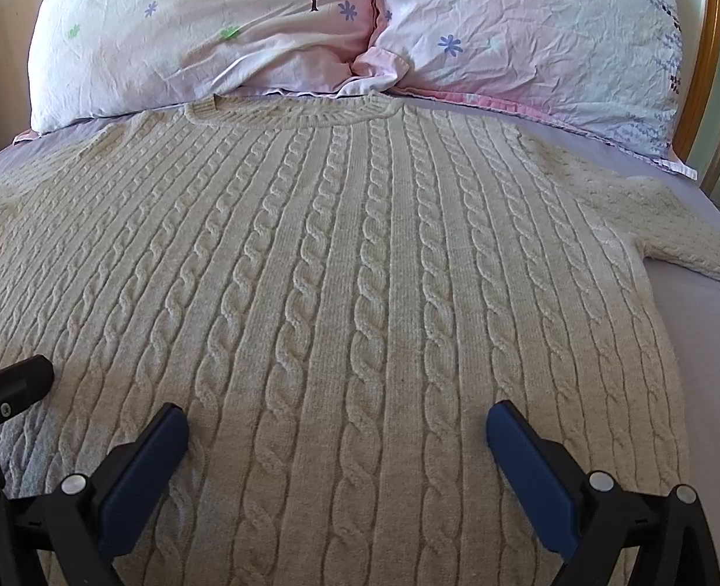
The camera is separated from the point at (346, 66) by 335 mm.
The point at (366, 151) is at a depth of 230 mm.
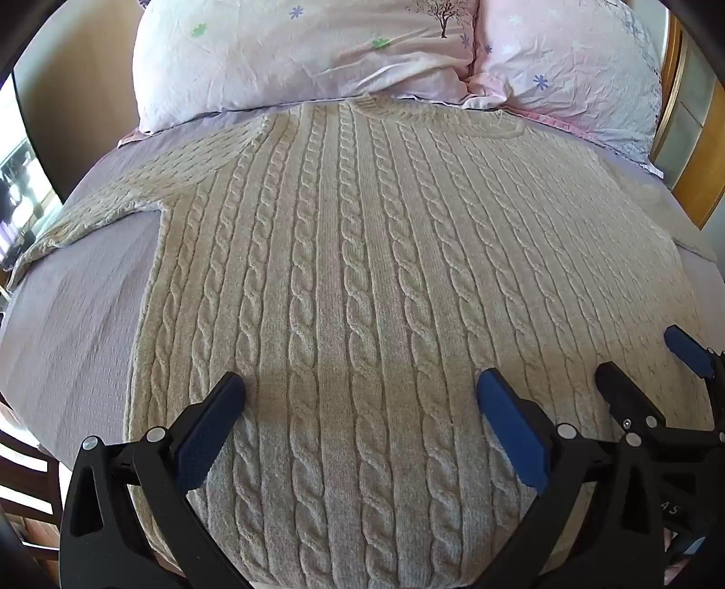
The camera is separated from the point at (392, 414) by 103 mm.
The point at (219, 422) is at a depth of 85 mm.
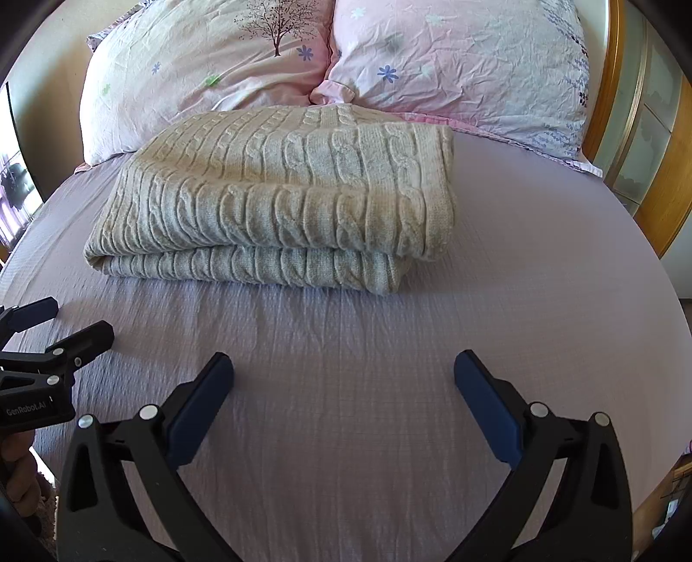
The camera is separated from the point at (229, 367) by 106 mm.
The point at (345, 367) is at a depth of 117 mm.
